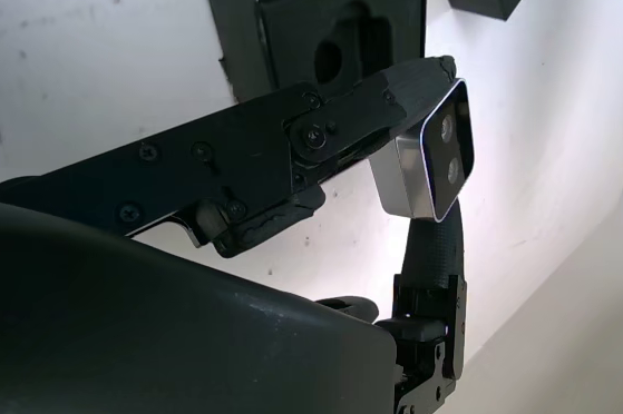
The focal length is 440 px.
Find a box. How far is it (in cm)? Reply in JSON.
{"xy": [321, 32], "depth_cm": 17.0}
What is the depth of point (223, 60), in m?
0.19
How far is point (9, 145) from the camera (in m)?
0.15
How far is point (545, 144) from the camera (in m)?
0.47
